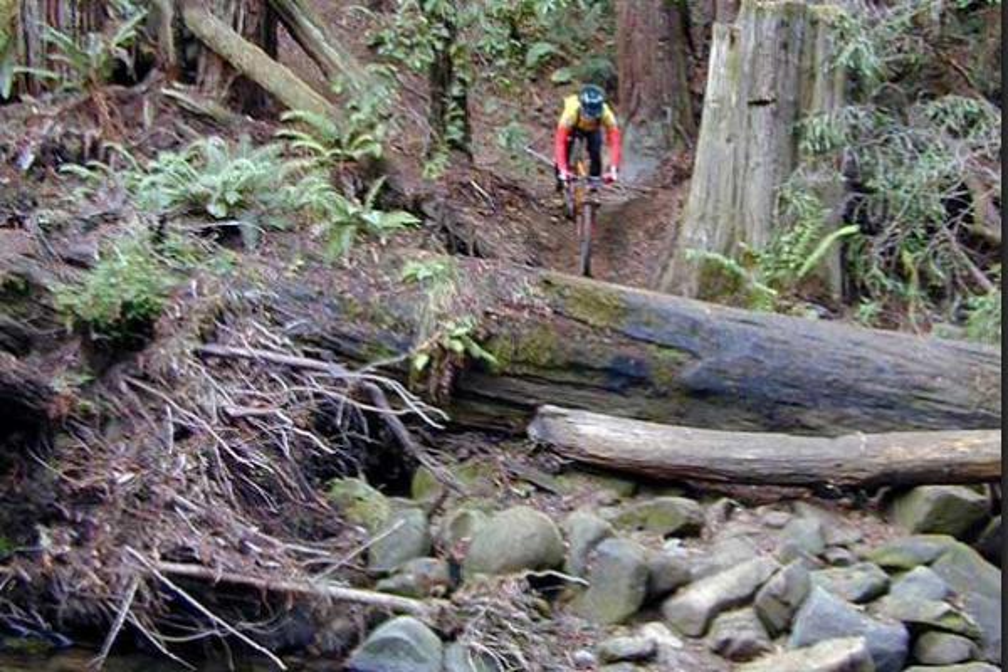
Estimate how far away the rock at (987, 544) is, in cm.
818.8
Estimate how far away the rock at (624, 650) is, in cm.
739.5
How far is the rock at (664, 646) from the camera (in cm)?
750.4
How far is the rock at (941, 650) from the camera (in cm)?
727.0
